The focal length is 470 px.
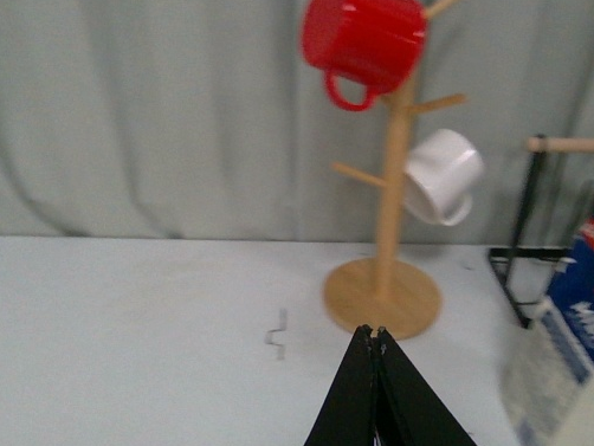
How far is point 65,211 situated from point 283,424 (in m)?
0.388

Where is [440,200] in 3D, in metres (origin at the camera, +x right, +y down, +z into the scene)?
(0.131, -0.020, 0.423)

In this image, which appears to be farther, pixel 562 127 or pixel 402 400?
pixel 562 127

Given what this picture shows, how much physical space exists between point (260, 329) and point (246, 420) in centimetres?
10.4

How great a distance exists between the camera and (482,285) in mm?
518

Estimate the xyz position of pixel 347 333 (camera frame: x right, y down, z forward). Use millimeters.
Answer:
(50, 108, 460)

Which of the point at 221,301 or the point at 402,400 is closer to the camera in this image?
the point at 402,400

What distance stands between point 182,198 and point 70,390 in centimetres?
23.5

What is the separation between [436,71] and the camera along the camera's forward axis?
0.451 meters

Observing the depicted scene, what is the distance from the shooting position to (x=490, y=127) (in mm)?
478

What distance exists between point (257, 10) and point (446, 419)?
0.428m

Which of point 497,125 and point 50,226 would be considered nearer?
point 497,125

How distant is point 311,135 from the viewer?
1.606ft

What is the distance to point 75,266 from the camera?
56.2 centimetres

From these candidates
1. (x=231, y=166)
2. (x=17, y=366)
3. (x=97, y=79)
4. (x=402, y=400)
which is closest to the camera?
(x=402, y=400)

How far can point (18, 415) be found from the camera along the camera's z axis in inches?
15.30

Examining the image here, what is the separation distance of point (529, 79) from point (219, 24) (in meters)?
0.304

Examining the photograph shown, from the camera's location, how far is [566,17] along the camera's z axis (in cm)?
42.7

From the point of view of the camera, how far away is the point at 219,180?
0.536m

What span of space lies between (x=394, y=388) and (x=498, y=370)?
0.391 metres

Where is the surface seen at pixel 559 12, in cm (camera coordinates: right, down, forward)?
(24.2, -19.5, 42.5)

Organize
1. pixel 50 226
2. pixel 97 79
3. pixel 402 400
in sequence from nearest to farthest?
pixel 402 400 < pixel 97 79 < pixel 50 226

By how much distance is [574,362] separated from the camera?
292mm
